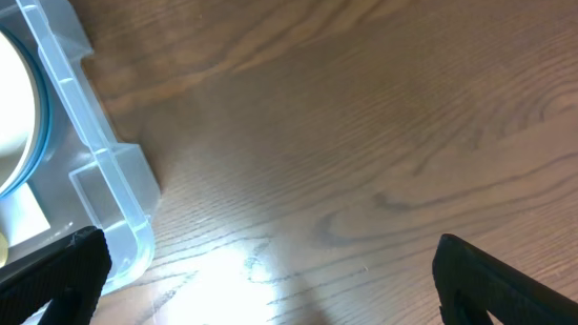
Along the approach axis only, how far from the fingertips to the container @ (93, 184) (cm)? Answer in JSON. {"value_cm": 21.8}
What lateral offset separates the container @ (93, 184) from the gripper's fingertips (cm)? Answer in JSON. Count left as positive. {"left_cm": 17.6}
